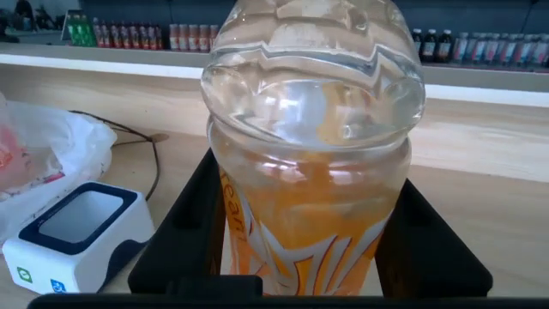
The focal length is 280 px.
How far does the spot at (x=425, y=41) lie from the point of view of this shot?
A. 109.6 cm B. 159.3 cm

B.

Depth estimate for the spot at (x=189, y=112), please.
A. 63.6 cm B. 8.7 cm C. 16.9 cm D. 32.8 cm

A.

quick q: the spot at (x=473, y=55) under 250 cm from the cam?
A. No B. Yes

B.

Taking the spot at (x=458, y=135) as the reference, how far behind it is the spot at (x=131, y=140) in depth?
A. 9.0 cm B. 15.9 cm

B.

